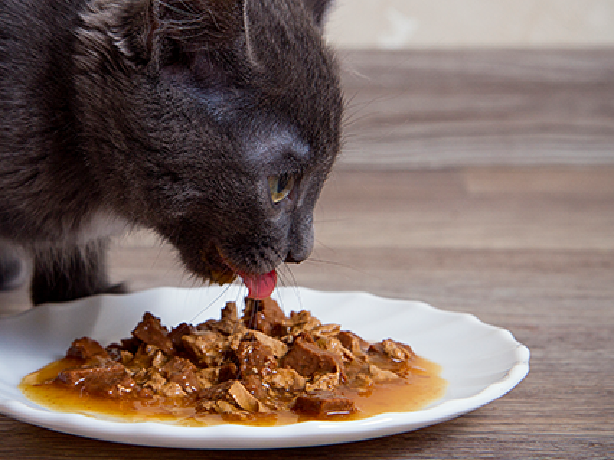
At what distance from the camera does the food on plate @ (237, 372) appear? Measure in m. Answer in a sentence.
Measured from the camera, the food on plate @ (237, 372) is 0.442 m away.
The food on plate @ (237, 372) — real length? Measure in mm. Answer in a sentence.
Along its longest axis, the food on plate @ (237, 372) measures 130 mm.
